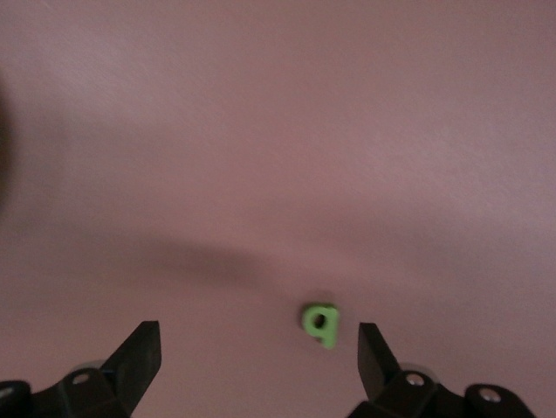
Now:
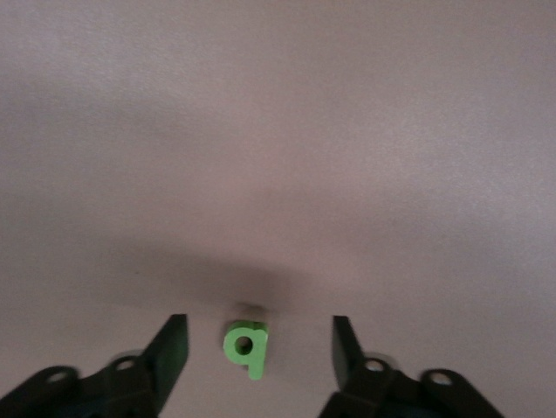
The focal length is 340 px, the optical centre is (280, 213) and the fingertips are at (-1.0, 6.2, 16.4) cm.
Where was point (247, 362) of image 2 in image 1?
[321, 334]
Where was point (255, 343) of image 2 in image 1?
[327, 319]
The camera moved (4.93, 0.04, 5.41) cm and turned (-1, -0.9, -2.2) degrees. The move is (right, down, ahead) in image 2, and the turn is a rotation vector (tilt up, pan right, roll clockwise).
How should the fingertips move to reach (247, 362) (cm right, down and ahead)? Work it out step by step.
Match in image 1: (321, 334)
Lens distortion: small
Without the rotation = (321, 334) rotated by (1, 0.9, 2.2) degrees = (322, 329)
Shift in x = 322 - 247 = 75 px
Pixels from centre = 322 - 280 = 42 px
Depth = (focal length * move right - pixels from centre * move ahead) / shift = (340 * 4.93 - 42 * 5.41) / 75 = (1676.2 - 227.22) / 75 = 1448.98 / 75 = 19.3 cm
Right of the camera = (x - centre x) * depth / focal length = (247 - 280) * 19.3 / 340 = -1.9 cm
Down from the camera = (y - centre y) * depth / focal length = (362 - 213) * 19.3 / 340 = 8.5 cm
Offset = (right, down, depth) - fingertips = (-1.9, 8.5, 19.3) - (-1.0, 6.2, 16.4) = (-0.9, 2.3, 2.9) cm
Is that point where the fingertips would close? no
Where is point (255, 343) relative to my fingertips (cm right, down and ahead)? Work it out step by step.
Match in image 1: (327, 319)
Lens distortion: small
Without the rotation = (327, 319) rotated by (1, 0.9, 2.2) degrees = (328, 315)
Shift in x = 328 - 255 = 73 px
Pixels from centre = 328 - 280 = 48 px
Depth = (focal length * move right - pixels from centre * move ahead) / shift = (340 * 4.93 - 48 * 5.41) / 73 = (1676.2 - 259.68) / 73 = 1416.52 / 73 = 19.4 cm
Right of the camera = (x - centre x) * depth / focal length = (255 - 280) * 19.4 / 340 = -1.4 cm
Down from the camera = (y - centre y) * depth / focal length = (343 - 213) * 19.4 / 340 = 7.4 cm
Offset = (right, down, depth) - fingertips = (-1.4, 7.4, 19.4) - (-1.0, 6.2, 16.4) = (-0.4, 1.2, 3.0) cm
Is that point where the fingertips would close? no
